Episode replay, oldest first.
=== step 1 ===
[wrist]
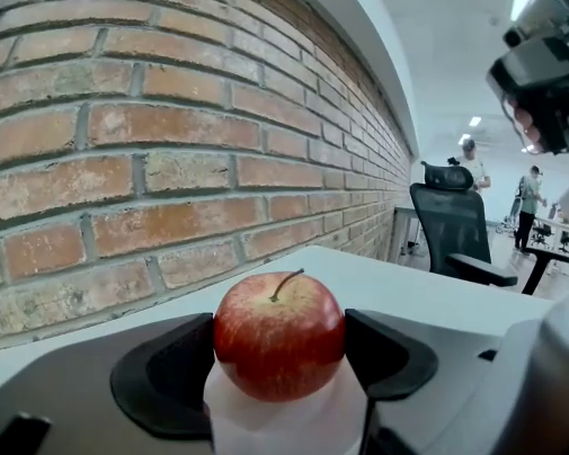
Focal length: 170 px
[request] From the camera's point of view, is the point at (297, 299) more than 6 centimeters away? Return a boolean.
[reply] true
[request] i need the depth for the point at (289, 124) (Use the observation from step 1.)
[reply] The range from the camera to the point at (289, 124) is 29.4 centimeters.
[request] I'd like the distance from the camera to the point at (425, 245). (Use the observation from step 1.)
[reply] From where the picture was taken, the point at (425, 245) is about 239.9 centimeters away.
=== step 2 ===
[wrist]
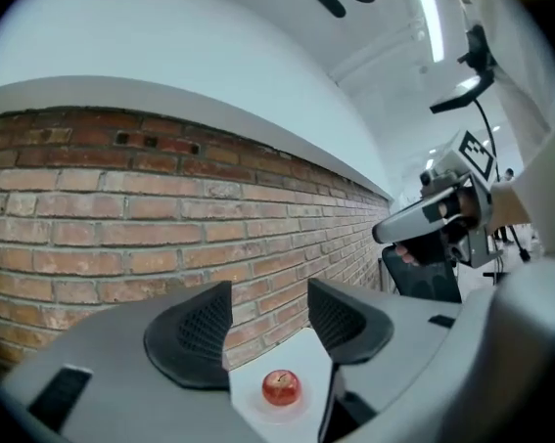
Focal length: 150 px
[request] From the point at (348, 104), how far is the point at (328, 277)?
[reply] The distance of the point at (348, 104) from the point at (328, 277) is about 185.5 centimeters.
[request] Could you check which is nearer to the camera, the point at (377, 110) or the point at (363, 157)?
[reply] Checking the point at (377, 110) against the point at (363, 157), the one with less depth is the point at (363, 157).
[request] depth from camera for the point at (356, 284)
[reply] The distance between the lens and the point at (356, 284) is 83.8 centimeters.
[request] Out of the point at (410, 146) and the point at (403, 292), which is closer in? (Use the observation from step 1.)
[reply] In the comparison between the point at (410, 146) and the point at (403, 292), the closer to the camera is the point at (403, 292).
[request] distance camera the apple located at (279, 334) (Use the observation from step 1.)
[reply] The apple located at (279, 334) has a depth from the camera of 7.0 centimeters.
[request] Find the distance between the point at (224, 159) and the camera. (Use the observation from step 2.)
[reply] In camera coordinates, the point at (224, 159) has a depth of 39.5 centimeters.
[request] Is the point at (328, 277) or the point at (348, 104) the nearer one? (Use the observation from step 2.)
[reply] From the camera's viewpoint, the closer of the point at (328, 277) and the point at (348, 104) is the point at (328, 277).
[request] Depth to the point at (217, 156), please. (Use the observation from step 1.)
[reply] From the lens, the point at (217, 156) is about 20.5 centimeters away.
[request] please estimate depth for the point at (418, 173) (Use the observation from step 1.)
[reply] Relative to the camera, the point at (418, 173) sits at a depth of 212.1 centimeters.
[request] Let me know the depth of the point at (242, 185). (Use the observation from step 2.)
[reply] The photo places the point at (242, 185) at a depth of 42.5 centimeters.
